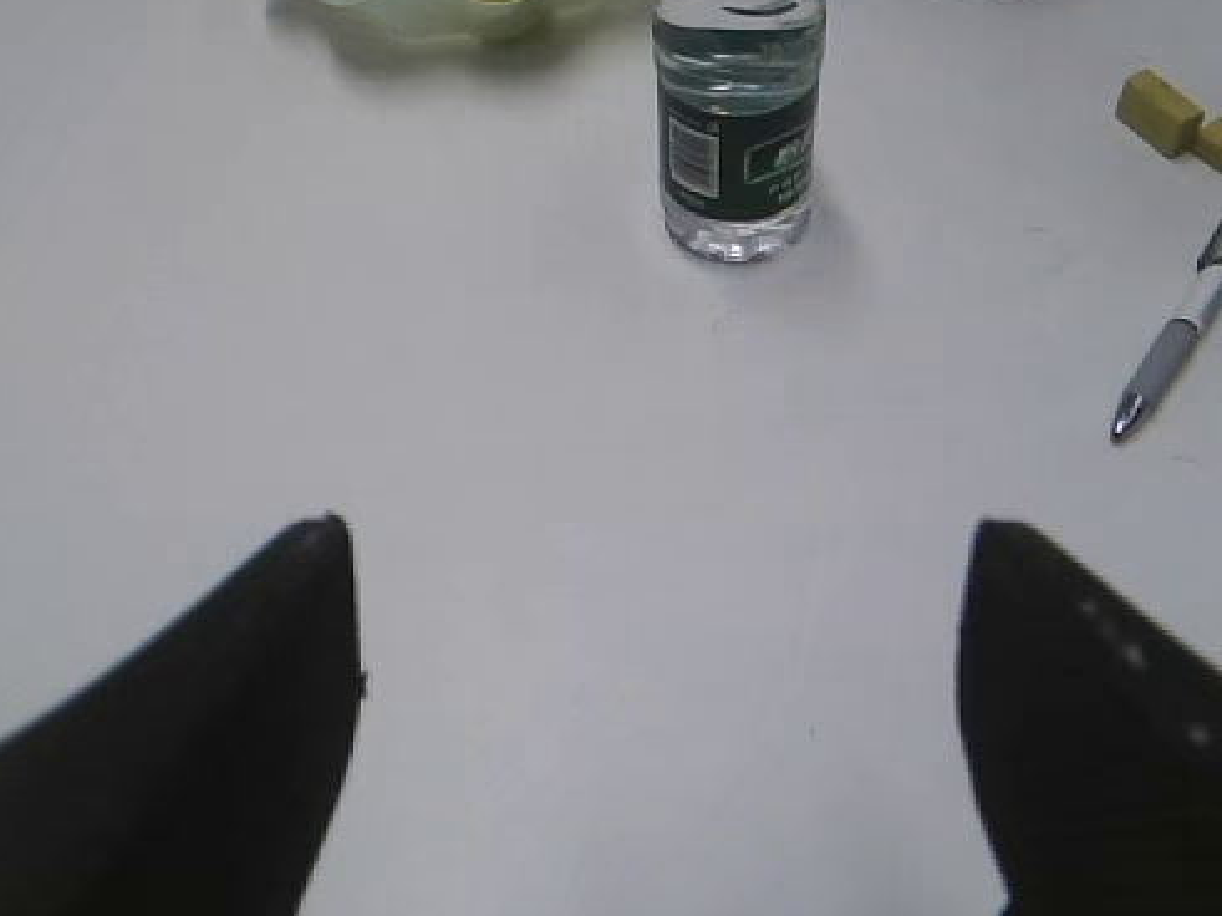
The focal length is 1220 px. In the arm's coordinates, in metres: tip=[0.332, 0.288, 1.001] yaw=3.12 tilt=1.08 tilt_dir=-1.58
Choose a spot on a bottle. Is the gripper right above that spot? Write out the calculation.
Bottle: pixel (742, 36)
Spot straight below the gripper: below the image
Error right in the image ≈ 0.030 m
Error up in the image ≈ 0.264 m
Image right, in the arm's axes = (cos(yaw), sin(yaw)) = (cos(3.12), sin(3.12)) = (-1.000, 0.022)
Image up, in the arm's axes = (-sin(yaw), cos(yaw)) = (-0.022, -1.000)
Move = error right * image right + error up * image up = 0.030 * (-1.000, 0.022) + 0.264 * (-0.022, -1.000) = (-0.036, -0.263) m
Goal = tip + move = (0.332, 0.288) + (-0.036, -0.263) = (0.296, 0.025) m
Length of the move = sqrt((-0.036)^2 + (-0.263)^2) = 0.265 m
Lined up (within 0.02 m)? 0.265 >= 0.02, so no
